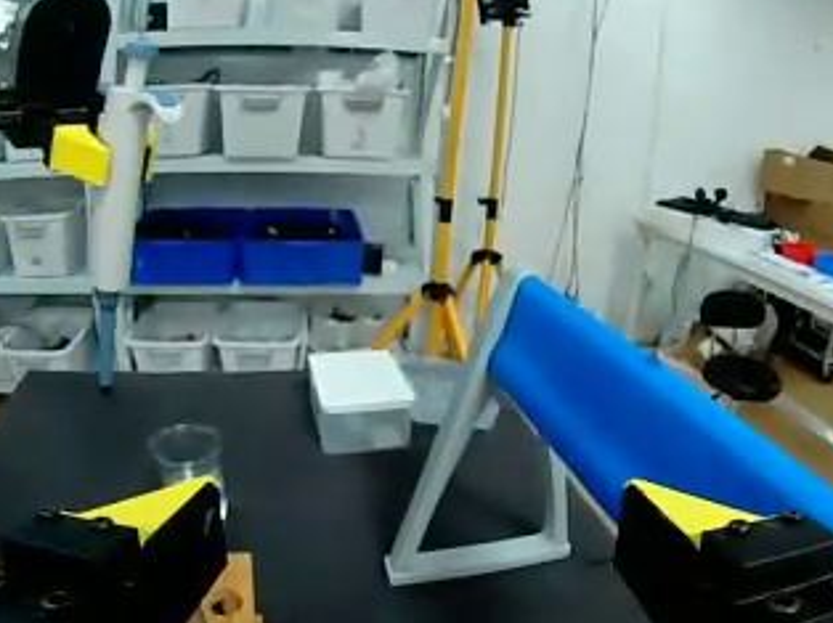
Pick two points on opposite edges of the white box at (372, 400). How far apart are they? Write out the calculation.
True size ≈ 10.9 cm
Opposite edges: (311, 405), (412, 397)
Apparent size = √((412 - 311)² + (405 - 397)²) = 101 px
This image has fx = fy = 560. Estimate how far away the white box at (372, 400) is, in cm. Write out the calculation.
Depth = focal length · true size / apparent size = 560 · 10.9 / 101 = 60.4 cm
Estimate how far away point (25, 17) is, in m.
0.26
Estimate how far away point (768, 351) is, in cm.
283.3
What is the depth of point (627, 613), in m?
0.39
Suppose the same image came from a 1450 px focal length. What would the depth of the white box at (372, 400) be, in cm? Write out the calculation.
Depth = focal length · true size / apparent size = 1450 · 10.9 / 101 = 156.5 cm
